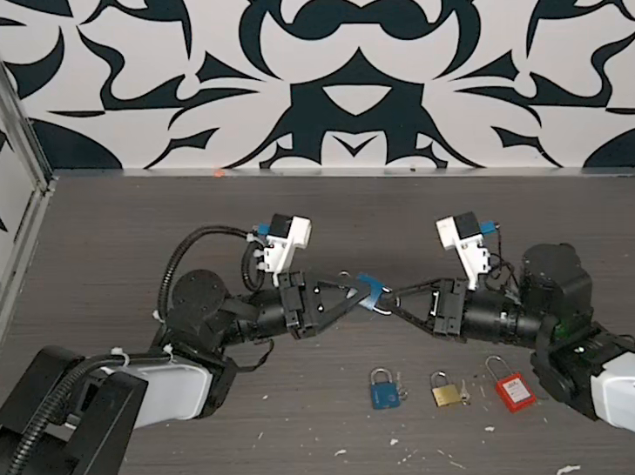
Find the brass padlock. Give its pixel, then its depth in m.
(444, 392), 0.965 m
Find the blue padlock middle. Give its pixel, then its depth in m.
(386, 394), 0.950 m
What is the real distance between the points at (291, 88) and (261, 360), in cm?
55.0
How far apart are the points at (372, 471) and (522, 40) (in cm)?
72.0
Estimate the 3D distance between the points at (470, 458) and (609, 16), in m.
0.712
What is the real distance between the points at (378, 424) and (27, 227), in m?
0.746
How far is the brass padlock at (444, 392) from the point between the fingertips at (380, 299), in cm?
26.6
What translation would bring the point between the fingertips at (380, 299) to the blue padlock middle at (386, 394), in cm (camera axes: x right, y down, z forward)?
2.3, 15.1, 17.3
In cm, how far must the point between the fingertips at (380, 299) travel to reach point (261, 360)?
15.9
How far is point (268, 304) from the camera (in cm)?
75.4
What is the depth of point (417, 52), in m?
1.091
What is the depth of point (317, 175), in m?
1.287
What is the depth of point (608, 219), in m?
1.224
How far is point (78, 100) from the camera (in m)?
1.150
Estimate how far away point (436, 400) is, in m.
0.950
